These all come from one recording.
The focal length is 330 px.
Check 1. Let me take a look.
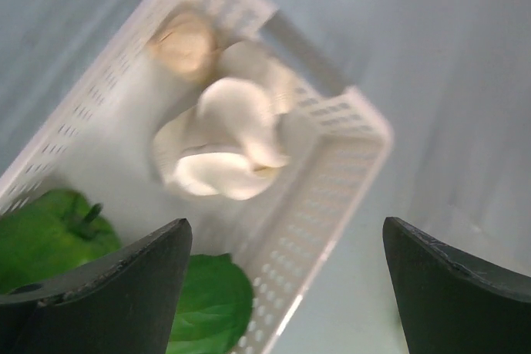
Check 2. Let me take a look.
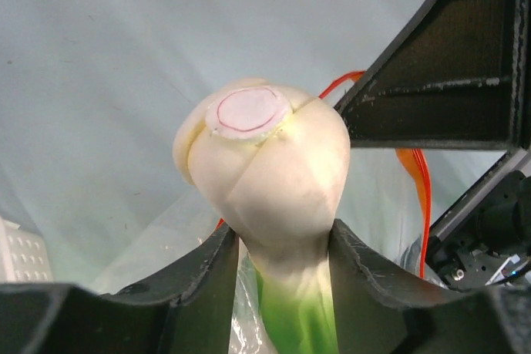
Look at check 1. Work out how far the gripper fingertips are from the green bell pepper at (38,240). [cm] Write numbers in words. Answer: Sixteen centimetres.
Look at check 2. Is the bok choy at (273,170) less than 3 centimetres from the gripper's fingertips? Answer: No.
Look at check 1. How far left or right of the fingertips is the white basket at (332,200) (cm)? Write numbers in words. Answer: Right by four centimetres.
